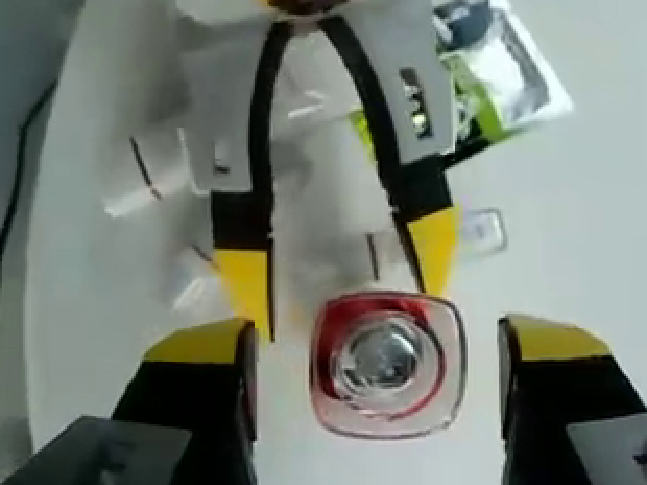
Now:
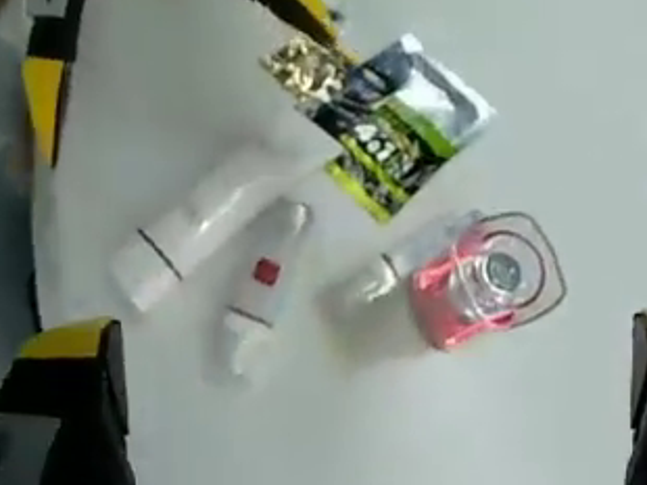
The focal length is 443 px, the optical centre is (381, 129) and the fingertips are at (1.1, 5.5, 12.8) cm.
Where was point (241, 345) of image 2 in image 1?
[188, 286]
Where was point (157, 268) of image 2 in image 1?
[136, 183]
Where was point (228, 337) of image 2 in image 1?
[180, 274]
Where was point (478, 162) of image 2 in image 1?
[530, 154]
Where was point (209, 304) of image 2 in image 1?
[170, 234]
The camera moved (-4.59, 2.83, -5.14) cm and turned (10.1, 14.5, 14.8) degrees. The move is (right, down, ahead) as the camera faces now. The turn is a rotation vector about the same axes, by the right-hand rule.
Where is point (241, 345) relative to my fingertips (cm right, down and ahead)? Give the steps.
Match in image 1: (188, 286)
Lens distortion: noticeable, but triangulation still works here
Corrected for the turn = (188, 286) rotated by (-10.1, -14.5, -14.8) degrees = (80, 490)
Shift in x = 80 - 241 = -161 px
Pixels from centre = 80 - 381 = -301 px
Depth = (focal length * move right - pixels from centre * move ahead) / shift = (443 * (-4.59) - (-301) * (-5.14)) / (-161) = (-2033.37 - 1547.14) / (-161) = -3580.51 / (-161) = 22.2 cm
Right of the camera ≈ -8.0 cm
Down from the camera ≈ 12.3 cm
Offset = (right, down, depth) - fingertips = (-8.0, 12.3, 22.2) - (1.1, 5.5, 12.8) = (-9.1, 6.8, 9.4) cm
Between the fingers? no
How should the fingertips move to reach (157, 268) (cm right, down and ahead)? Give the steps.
Match in image 1: (136, 183)
Lens distortion: noticeable, but triangulation still works here
Corrected for the turn = (136, 183) rotated by (-10.1, -14.5, -14.8) degrees = (-17, 380)
Shift in x = -17 - 157 = -174 px
Pixels from centre = -17 - 381 = -398 px
Depth = (focal length * move right - pixels from centre * move ahead) / shift = (443 * (-4.59) - (-398) * (-5.14)) / (-174) = (-2033.37 - 2045.72) / (-174) = -4079.09 / (-174) = 23.4 cm
Right of the camera ≈ -13.5 cm
Down from the camera ≈ 8.4 cm
Offset = (right, down, depth) - fingertips = (-13.5, 8.4, 23.4) - (1.1, 5.5, 12.8) = (-14.6, 2.9, 10.6) cm
Between the fingers? no
